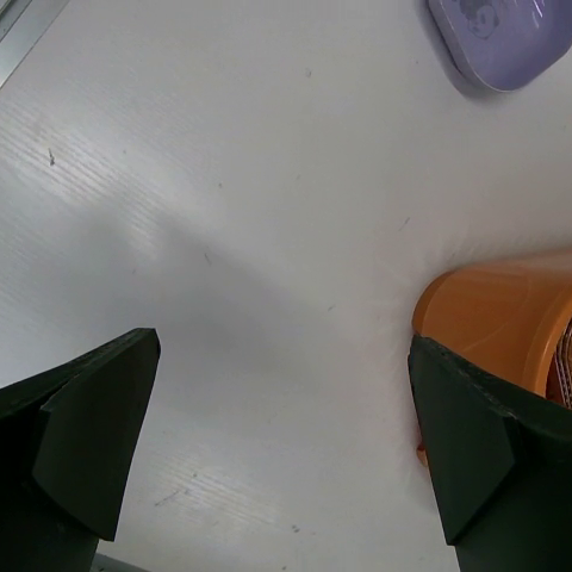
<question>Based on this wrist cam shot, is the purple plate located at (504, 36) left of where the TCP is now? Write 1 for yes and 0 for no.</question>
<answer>0</answer>
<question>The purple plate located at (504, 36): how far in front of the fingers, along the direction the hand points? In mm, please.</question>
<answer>Approx. 370 mm.</answer>
